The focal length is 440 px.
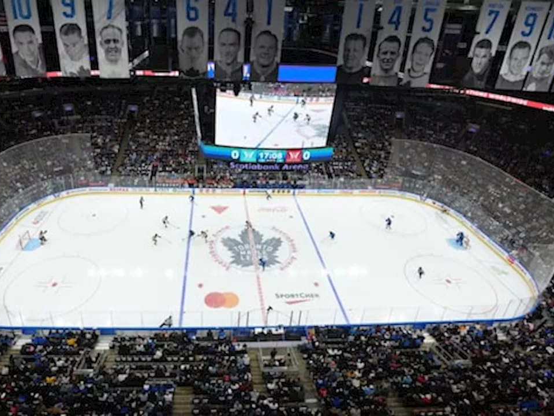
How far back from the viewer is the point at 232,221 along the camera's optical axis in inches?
915

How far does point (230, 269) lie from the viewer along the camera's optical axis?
18819 millimetres

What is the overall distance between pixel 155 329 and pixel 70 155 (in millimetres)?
13429

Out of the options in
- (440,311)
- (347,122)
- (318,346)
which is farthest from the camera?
(347,122)

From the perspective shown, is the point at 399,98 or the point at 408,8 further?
the point at 399,98

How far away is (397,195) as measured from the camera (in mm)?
27840

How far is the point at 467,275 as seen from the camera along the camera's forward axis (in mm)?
20108

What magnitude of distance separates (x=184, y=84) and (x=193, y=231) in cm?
1561

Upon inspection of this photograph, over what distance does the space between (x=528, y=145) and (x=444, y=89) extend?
7.76 meters

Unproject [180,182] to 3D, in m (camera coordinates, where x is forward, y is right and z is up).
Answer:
(26.54, -5.89, 1.53)

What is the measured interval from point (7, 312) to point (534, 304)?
19758mm

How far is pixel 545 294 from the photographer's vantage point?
19.0 m

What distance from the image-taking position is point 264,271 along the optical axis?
19.0 metres

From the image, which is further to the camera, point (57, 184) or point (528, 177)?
point (528, 177)

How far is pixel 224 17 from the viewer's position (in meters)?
18.2

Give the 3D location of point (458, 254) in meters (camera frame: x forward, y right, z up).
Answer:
(21.83, 8.60, -2.22)

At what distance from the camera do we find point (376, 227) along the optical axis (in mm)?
23848

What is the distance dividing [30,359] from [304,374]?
322 inches

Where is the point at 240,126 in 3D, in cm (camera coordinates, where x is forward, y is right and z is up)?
(2514, -213, 468)

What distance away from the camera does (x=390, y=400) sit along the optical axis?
12.1 metres

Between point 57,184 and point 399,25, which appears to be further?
point 57,184

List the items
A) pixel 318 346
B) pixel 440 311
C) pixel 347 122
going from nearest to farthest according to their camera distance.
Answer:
pixel 318 346
pixel 440 311
pixel 347 122

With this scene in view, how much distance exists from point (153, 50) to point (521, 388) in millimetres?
18491
